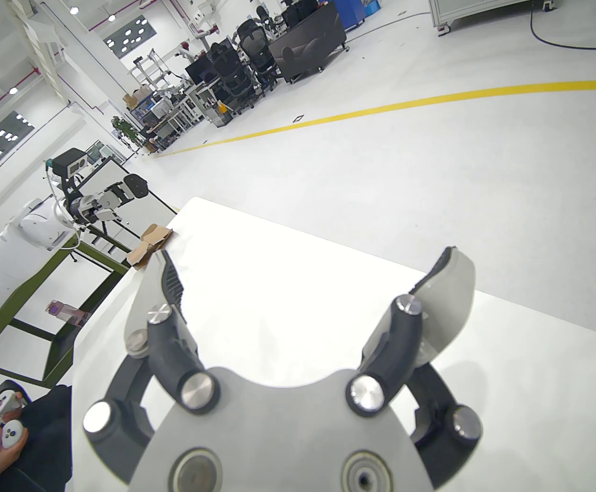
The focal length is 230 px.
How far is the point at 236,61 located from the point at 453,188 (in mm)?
3029

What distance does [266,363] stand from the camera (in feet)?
0.944

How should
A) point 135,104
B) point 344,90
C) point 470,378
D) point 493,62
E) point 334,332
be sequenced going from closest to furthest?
point 470,378 < point 334,332 < point 493,62 < point 344,90 < point 135,104

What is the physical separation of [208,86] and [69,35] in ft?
12.459

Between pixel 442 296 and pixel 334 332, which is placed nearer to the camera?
pixel 442 296

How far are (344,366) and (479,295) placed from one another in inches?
5.86

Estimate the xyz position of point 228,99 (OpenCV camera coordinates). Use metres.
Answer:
(-1.011, -2.098, 3.010)

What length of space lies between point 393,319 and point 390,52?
126.12 inches

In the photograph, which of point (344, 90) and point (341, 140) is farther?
point (344, 90)

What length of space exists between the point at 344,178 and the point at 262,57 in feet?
8.535

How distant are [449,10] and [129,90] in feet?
18.647

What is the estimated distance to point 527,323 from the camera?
6.96 inches

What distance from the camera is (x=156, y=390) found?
35.9 cm

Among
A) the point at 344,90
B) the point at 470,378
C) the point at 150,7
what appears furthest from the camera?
the point at 150,7

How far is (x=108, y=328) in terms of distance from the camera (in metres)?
0.547

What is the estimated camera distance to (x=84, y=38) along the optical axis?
3.584 metres

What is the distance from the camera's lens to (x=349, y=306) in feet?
0.891

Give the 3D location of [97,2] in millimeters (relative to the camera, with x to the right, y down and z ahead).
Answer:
(-4288, -5171, 3705)

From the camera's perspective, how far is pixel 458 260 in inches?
3.26

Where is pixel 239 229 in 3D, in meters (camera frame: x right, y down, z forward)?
(-0.133, -0.040, 0.499)

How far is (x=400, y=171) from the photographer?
3.970 feet

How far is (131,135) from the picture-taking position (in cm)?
427.0

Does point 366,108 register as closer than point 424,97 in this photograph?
No
